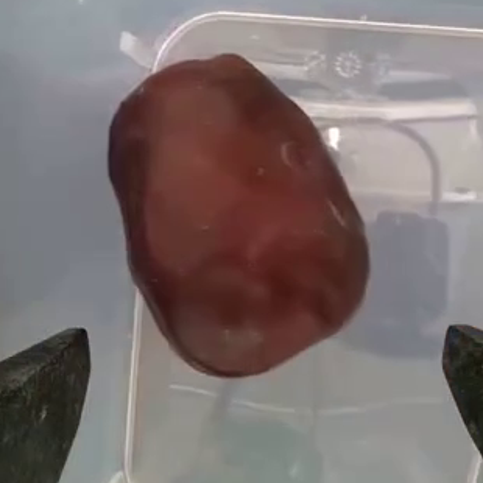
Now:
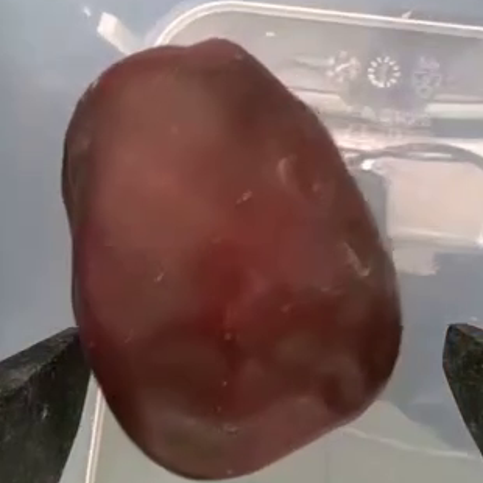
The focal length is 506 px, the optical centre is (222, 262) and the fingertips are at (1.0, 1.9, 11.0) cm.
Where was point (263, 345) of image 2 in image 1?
[273, 275]
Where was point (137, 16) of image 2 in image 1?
[146, 30]
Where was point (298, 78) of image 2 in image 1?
[279, 71]
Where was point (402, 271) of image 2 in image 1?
[367, 221]
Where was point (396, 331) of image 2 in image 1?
[365, 262]
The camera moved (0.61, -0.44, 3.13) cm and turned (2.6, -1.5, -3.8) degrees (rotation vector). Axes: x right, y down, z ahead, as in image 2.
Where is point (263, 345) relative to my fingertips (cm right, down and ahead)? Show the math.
Match in image 1: (273, 275)
Lens distortion: small
Corrected for the turn = (273, 275) rotated by (-2.6, 1.5, 3.8) degrees = (285, 302)
Parallax in y = 302 - 345 = -43 px
Pixels from centre = 302 - 262 = 40 px
Depth = (focal length · move down - pixels from centre · move ahead) / parallax = (506 · (-0.44) - 40 · 3.13) / (-43) = (-222.64 - 125.2) / (-43) = -347.84 / (-43) = 8.1 cm
Right of the camera = (x - centre x) · depth / focal length = (263 - 222) · 8.1 / 506 = 0.7 cm
Down from the camera = (y - centre y) · depth / focal length = (345 - 262) · 8.1 / 506 = 1.3 cm
Offset = (right, down, depth) - fingertips = (0.7, 1.3, 8.1) - (1.0, 1.9, 11.0) = (-0.3, -0.6, -2.9) cm
Between the fingers? maybe
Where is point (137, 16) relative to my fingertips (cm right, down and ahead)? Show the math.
Match in image 1: (146, 30)
Lens distortion: small
Corrected for the turn = (146, 30) rotated by (-2.6, 1.5, 3.8) degrees = (175, 54)
Parallax in x = 175 - 137 = 38 px
Pixels from centre = 175 - 222 = -47 px
Depth = (focal length · move right - pixels from centre · move ahead) / parallax = (506 · 0.61 - (-47) · 3.13) / 38 = (308.66 - (-147.11)) / 38 = 455.77 / 38 = 12.0 cm
Right of the camera = (x - centre x) · depth / focal length = (137 - 222) · 12.0 / 506 = -2.0 cm
Down from the camera = (y - centre y) · depth / focal length = (16 - 262) · 12.0 / 506 = -5.8 cm
Offset = (right, down, depth) - fingertips = (-2.0, -5.8, 12.0) - (1.0, 1.9, 11.0) = (-3.0, -7.7, 1.0) cm
Between the fingers? no
